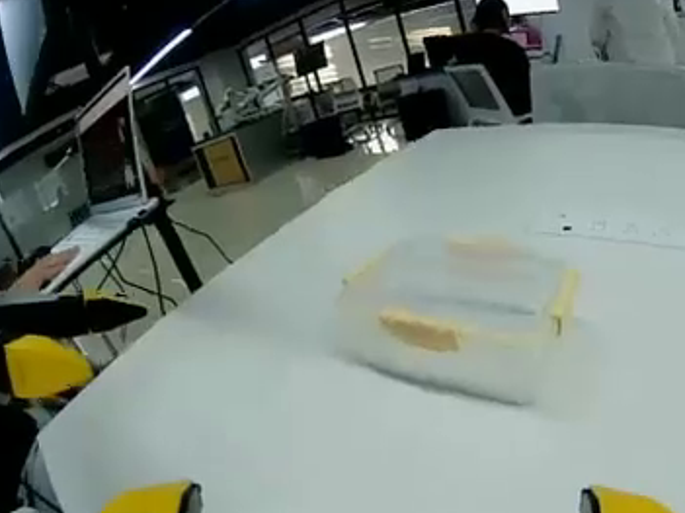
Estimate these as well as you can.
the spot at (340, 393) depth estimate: 33.6 centimeters
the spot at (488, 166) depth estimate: 74.1 centimeters
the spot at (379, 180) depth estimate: 84.4 centimeters
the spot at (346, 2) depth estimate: 470.5 centimeters
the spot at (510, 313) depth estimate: 26.1 centimeters
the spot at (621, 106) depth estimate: 80.0 centimeters
